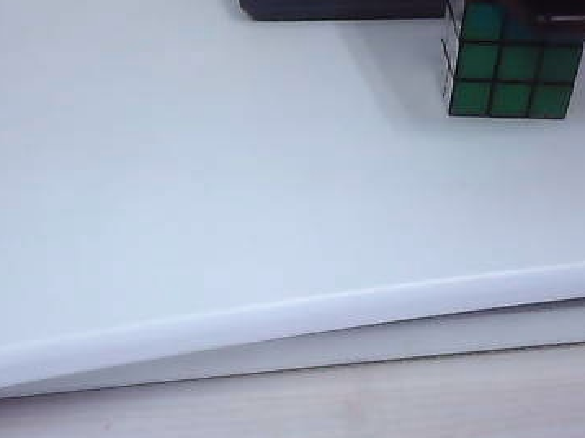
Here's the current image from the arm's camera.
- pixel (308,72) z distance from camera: 423 millimeters
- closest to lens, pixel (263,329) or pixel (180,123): Pixel (263,329)
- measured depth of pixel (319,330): 267 millimeters
